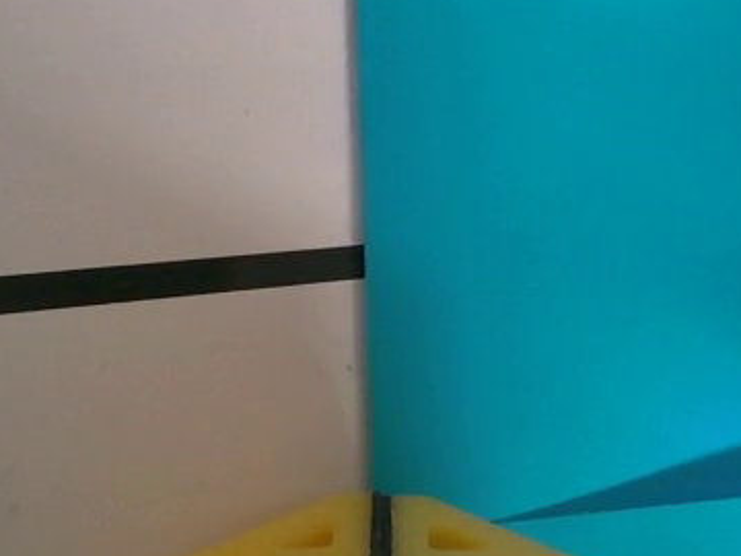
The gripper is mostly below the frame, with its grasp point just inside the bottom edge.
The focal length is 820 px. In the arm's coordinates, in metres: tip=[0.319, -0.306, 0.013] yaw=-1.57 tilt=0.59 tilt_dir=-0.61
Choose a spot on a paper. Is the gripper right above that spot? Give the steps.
Paper: at (684, 151)
Spot straight below the gripper: (367, 519)
Offset right in the picture ≈ 0.047 m
Offset up in the picture ≈ 0.046 m
Picture right, in the arm's axes = (cos(yaw), sin(yaw)) = (cos(-1.57), sin(-1.57)) = (0.001, -1.000)
Picture up, in the arm's axes = (-sin(yaw), cos(yaw)) = (1.000, 0.001)
Move = offset right · picture right + offset up · picture up = 0.047 · (0.001, -1.000) + 0.046 · (1.000, 0.001) = (0.046, -0.047) m
Goal = tip + move = (0.319, -0.306) + (0.046, -0.047) = (0.365, -0.353) m
Distance to move = √(0.046² + (-0.047)²) = 0.066 m
Lined up (within 0.02 m)? 0.066 ≥ 0.02, so no
